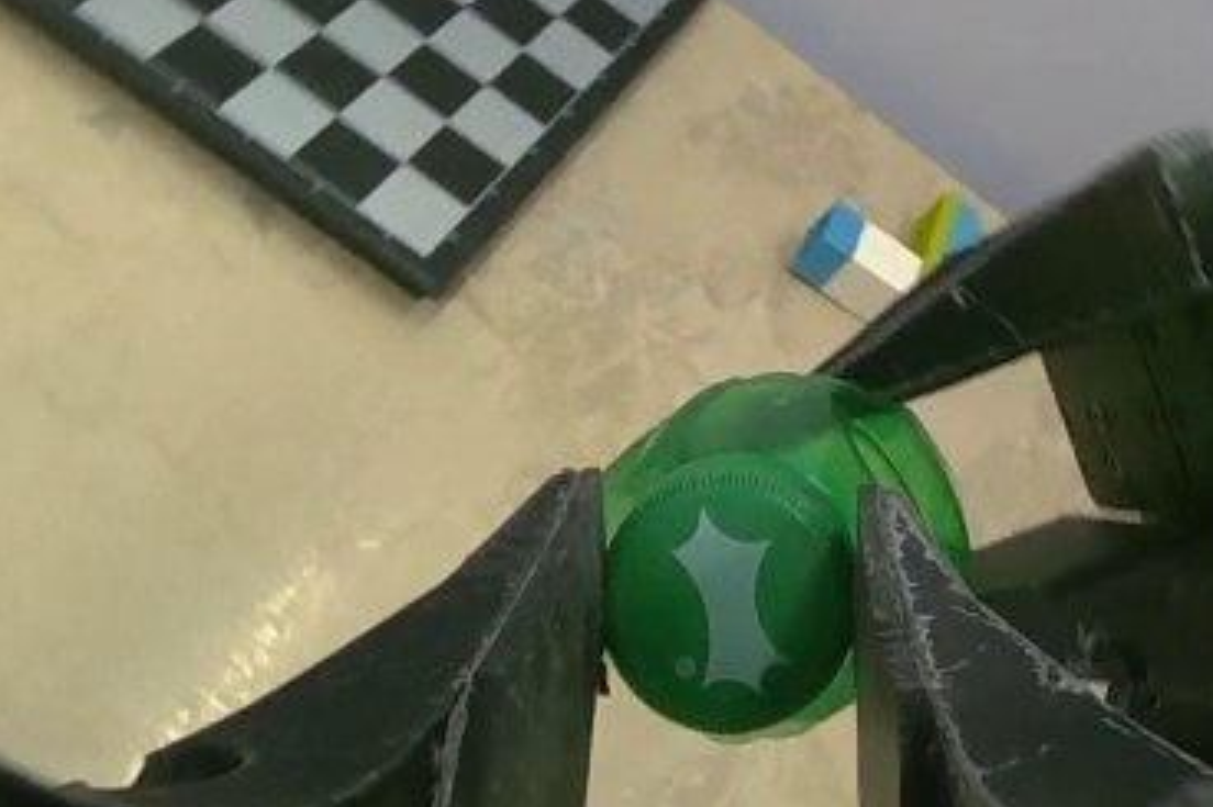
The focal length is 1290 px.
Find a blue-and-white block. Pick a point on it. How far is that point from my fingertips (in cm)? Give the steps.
Where the fingertips would meet: at (727, 509), depth ≈ 14.8 cm
Blue-and-white block: at (861, 268), depth ≈ 66.7 cm
Ahead = object depth - fingertip depth = 66.7 - 14.8 = 51.9 cm
Right of the fingertips ≈ 4.1 cm
Down from the fingertips ≈ -3.9 cm
Distance = √(ahead² + right² + down²) = √(51.9² + 4.1² + (-3.9)²) = 52.2 cm
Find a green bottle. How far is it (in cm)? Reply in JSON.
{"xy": [730, 568], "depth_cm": 13.5}
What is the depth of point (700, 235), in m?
0.665
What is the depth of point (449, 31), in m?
0.631
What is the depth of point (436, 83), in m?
0.607
